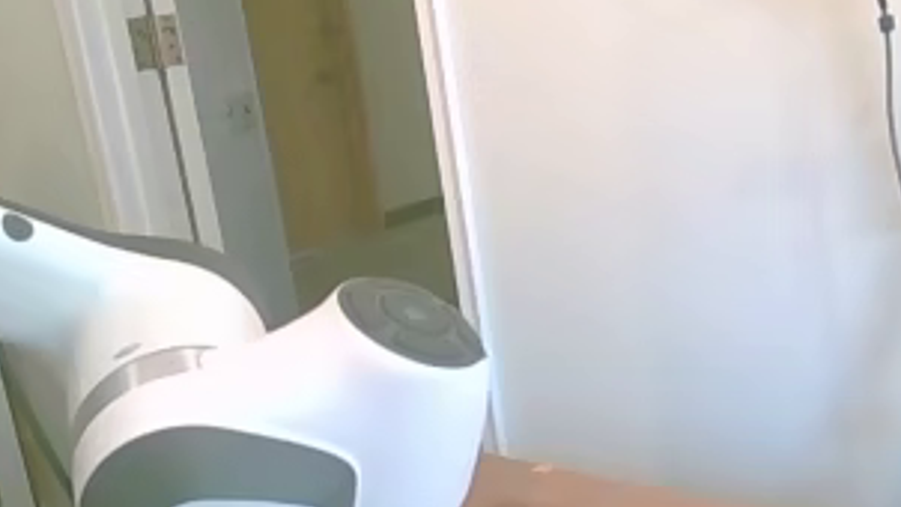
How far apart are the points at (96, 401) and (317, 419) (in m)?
0.091
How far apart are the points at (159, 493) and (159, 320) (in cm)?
9.0
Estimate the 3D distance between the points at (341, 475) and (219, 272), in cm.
13.6
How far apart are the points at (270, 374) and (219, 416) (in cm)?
2.7
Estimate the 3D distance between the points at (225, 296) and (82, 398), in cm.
8.0
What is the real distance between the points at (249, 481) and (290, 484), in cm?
1.7
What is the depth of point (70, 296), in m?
0.532
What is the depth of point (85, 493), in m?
0.461
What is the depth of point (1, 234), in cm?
50.3
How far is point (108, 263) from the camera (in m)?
0.536
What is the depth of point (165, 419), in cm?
45.8
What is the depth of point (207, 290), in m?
0.539
